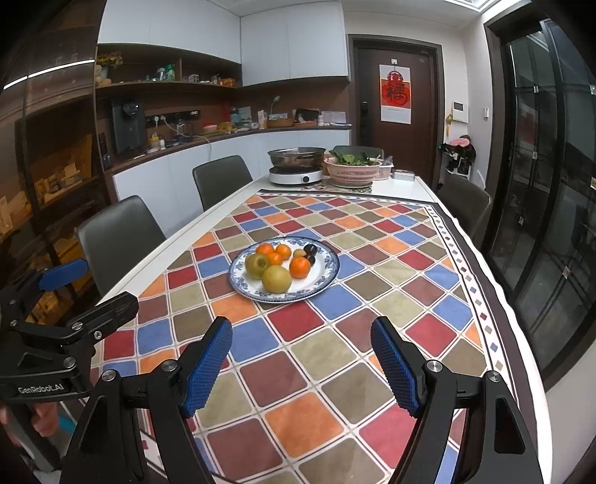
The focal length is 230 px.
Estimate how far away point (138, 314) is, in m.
0.354
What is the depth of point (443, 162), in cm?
188.9
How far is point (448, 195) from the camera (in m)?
0.810
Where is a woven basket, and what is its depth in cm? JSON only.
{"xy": [346, 175], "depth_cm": 86.4}
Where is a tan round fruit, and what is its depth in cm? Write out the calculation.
Pixel: (276, 278)
Edges: (261, 279), (291, 279)
Size in the image = 291 - 261 = 30 px
Physical size ≈ 5.1 cm
Distance from the camera = focal length × physical size / size in the image = 230 × 5.1 / 30 = 39.1 cm
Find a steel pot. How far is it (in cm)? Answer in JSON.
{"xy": [294, 157], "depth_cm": 88.4}
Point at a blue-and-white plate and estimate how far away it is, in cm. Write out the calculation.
Pixel: (323, 273)
Edges: (229, 276), (339, 262)
Size in the image = √((339 - 229)² + (276 - 262)²) = 111 px
Physical size ≈ 21.8 cm
Distance from the camera = focal length × physical size / size in the image = 230 × 21.8 / 111 = 45.2 cm
